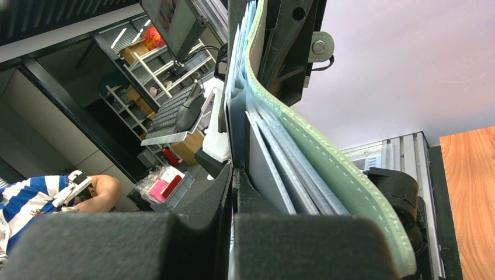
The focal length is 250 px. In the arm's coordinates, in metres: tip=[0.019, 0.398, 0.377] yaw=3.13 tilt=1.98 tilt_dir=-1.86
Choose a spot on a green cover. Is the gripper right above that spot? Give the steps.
Green cover: pixel (333, 164)
Going straight down, the gripper lands: below the picture
Gap right in the picture ≈ 0.049 m
Gap up in the picture ≈ -0.054 m, ignoring height (the point only appears above the landing spot because of the viewpoint)
Picture right, in the arm's axes = (cos(yaw), sin(yaw)) = (cos(3.13), sin(3.13)) = (-1.000, 0.012)
Picture up, in the arm's axes = (-sin(yaw), cos(yaw)) = (-0.012, -1.000)
Move = gap right × picture right + gap up × picture up = 0.049 × (-1.000, 0.012) + (-0.054) × (-0.012, -1.000) = (-0.048, 0.055) m
Goal = tip + move = (0.019, 0.398) + (-0.048, 0.055) = (-0.029, 0.453) m
Distance to move = √((-0.048)² + 0.055²) = 0.073 m
Lined up (within 0.02 m)? 0.073 ≥ 0.02, so no
